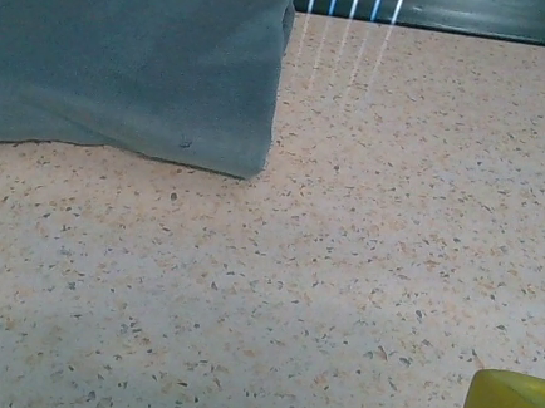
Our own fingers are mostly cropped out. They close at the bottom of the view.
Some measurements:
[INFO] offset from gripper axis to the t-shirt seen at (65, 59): left by 0.083 m and up by 0.030 m
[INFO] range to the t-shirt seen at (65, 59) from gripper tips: 0.212 m
